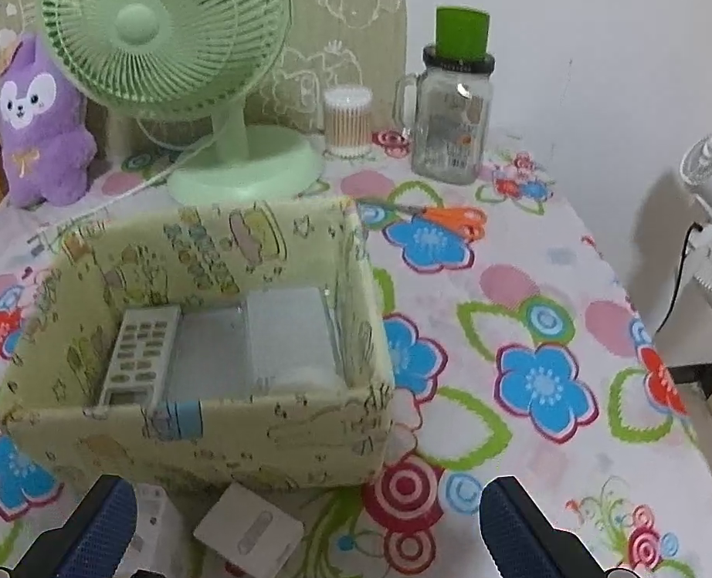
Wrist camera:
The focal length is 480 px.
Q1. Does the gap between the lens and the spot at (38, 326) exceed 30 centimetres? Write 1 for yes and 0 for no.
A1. 0

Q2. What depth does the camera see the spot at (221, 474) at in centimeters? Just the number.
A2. 23

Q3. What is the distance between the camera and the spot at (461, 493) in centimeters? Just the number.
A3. 26

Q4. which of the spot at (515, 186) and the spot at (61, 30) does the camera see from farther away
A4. spot at (515, 186)

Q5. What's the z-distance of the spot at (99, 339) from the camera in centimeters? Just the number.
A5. 30

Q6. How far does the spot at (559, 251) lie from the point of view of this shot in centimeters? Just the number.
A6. 43

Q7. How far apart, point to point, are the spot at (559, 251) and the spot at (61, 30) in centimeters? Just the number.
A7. 48

